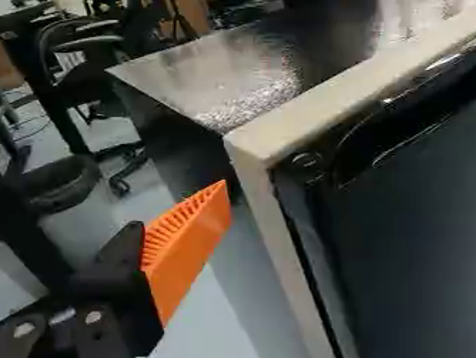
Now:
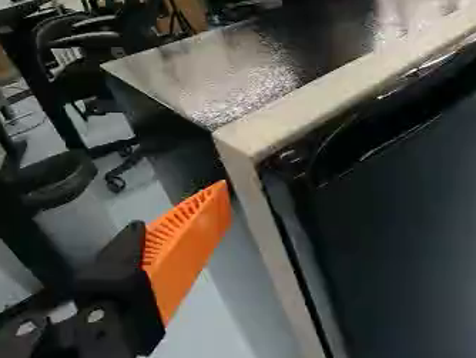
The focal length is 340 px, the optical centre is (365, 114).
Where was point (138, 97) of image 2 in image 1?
[144, 101]
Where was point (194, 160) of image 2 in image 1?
[202, 164]
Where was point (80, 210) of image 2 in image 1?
[85, 214]
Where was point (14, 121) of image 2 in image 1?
[19, 126]
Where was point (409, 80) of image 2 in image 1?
[420, 81]
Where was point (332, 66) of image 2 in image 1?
[341, 67]
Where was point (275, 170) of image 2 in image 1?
[288, 173]
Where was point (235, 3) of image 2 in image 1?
[237, 6]
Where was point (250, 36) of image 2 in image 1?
[254, 38]
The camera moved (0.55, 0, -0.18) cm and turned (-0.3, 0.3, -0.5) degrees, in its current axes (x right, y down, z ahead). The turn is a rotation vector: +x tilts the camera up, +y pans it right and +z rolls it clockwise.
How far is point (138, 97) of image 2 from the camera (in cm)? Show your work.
In image 1: (144, 101)
Lens distortion: small
Corrected for the turn = (144, 101) rotated by (0.3, -0.3, 0.5) degrees = (142, 97)
Parallax in x = 142 − 138 = 4 px, too small to triangulate
Estimated depth ≈ 31.0 cm
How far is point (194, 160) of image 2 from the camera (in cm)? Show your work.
In image 1: (202, 164)
Lens distortion: small
Corrected for the turn = (202, 164) rotated by (0.3, -0.3, 0.5) degrees = (200, 161)
Parallax in x = 200 − 194 = 6 px, too small to triangulate
Estimated depth ≈ 26.4 cm
